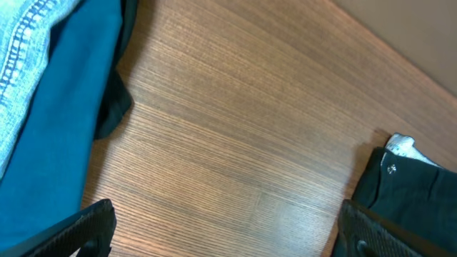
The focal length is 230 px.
Q1. Does sliding the dark fabric located at (410, 195) across to the deep-blue garment located at (41, 183) bring it closer to the camera or take it farther from the camera?
A1. closer

Q2. Does the gripper move away from the dark fabric located at (410, 195) when it travels right? (Y/N)
A2. N

Q3. Which way, right or left, should the deep-blue garment located at (41, 183) be shifted to be centred horizontally in the image?
A3. right

Q4. How must the black fabric located at (116, 100) translate in the camera frame (left/right, up/down, forward/back) to arrive where the dark fabric located at (410, 195) is? Give it in centimeters. Roughly is fine.
A4. right by 37 cm, down by 13 cm, forward by 13 cm

